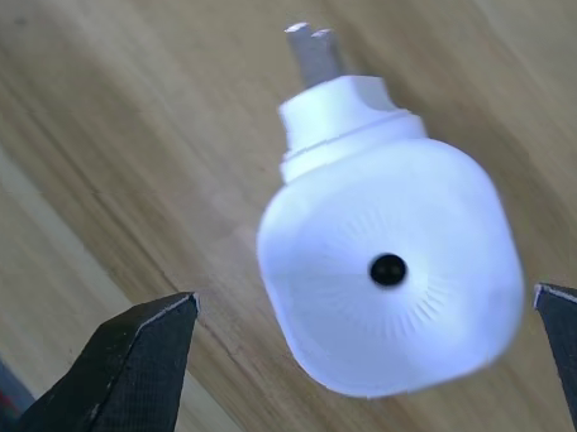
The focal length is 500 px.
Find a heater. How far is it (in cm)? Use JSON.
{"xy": [389, 282], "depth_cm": 10.3}
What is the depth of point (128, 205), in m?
0.15
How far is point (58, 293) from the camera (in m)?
0.16
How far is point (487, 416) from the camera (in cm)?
15.7
